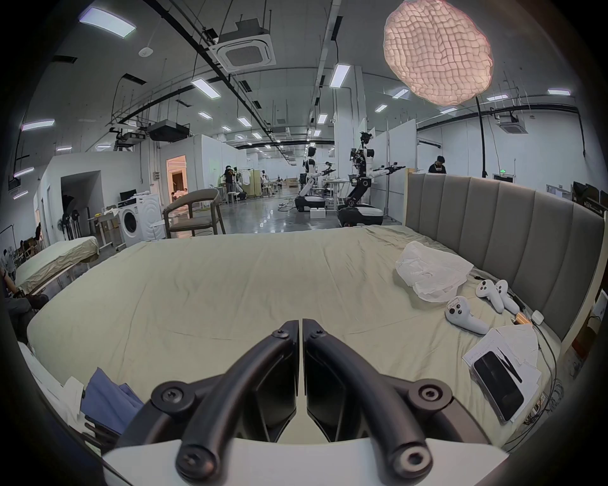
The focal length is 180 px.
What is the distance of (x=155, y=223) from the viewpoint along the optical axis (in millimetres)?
1769

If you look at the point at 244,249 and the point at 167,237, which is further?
the point at 167,237

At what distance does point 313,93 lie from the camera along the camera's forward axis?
5.25 meters

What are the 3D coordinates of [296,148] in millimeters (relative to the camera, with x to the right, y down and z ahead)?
(-339, -4142, 7158)

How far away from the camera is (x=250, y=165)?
7189 millimetres

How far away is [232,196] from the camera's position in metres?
6.53

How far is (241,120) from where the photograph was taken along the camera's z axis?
593.9 cm

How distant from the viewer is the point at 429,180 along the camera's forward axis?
0.77 metres

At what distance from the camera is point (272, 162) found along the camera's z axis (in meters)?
7.18

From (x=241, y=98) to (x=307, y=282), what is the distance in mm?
6380

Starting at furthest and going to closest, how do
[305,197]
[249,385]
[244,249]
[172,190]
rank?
[172,190] → [305,197] → [244,249] → [249,385]

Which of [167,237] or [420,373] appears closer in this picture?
[420,373]

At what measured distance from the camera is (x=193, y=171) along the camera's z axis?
6.04 meters

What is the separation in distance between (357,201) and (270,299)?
99.48 inches

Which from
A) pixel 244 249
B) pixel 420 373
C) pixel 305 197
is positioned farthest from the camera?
pixel 305 197

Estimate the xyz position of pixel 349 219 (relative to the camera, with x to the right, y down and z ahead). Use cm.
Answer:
(67.2, -36.1, 259.4)

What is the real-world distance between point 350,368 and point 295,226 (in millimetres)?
3112

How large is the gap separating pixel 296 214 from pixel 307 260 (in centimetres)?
349.2

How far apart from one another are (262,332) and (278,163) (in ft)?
25.60

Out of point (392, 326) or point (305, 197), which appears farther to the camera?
point (305, 197)

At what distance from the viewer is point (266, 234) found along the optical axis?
1009 mm

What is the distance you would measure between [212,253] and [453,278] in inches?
36.92

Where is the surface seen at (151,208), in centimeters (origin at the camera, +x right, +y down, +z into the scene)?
(-253.9, -59.1, 225.8)
